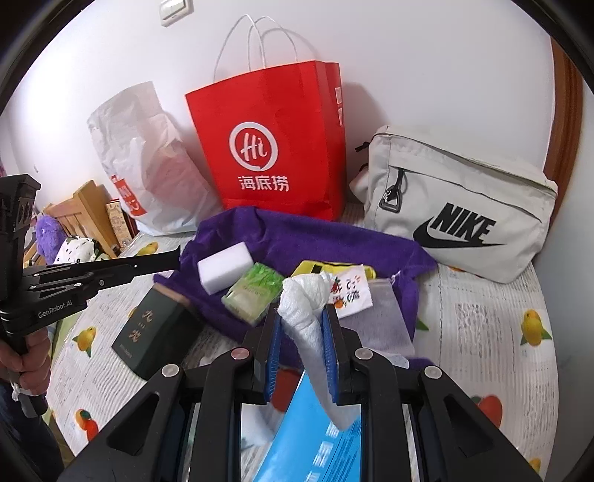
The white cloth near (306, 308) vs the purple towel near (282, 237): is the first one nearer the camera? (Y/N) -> Y
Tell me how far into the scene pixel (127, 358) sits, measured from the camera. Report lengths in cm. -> Depth: 19.0 cm.
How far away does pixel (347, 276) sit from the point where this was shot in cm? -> Depth: 26.2 cm.
